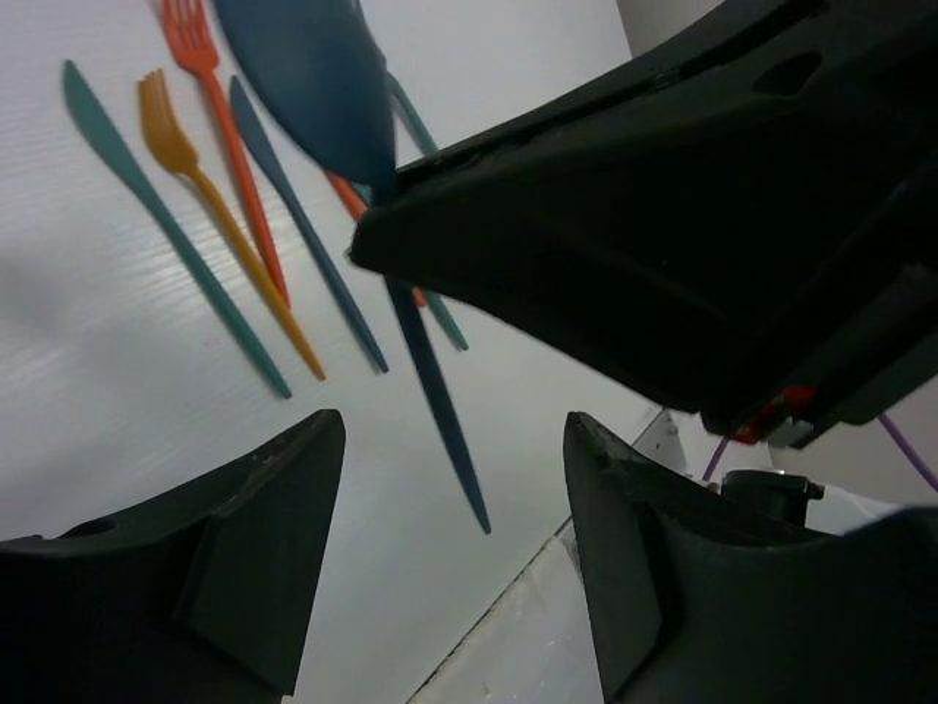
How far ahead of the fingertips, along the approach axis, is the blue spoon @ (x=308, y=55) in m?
0.008 m
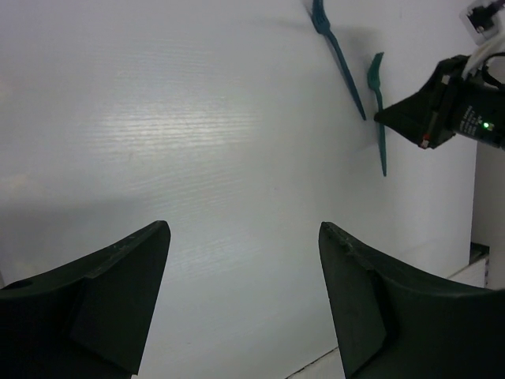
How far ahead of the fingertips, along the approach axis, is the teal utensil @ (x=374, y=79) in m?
0.301 m
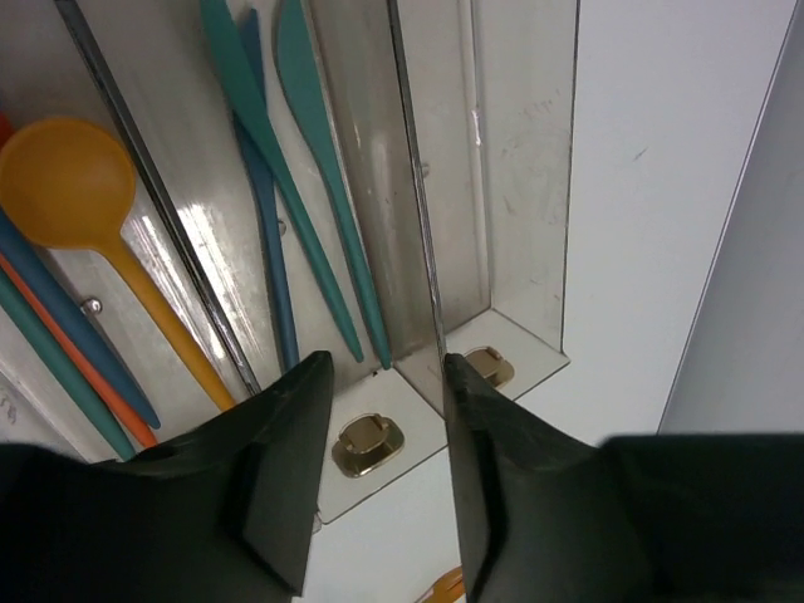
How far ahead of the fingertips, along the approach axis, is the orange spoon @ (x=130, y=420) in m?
0.014 m
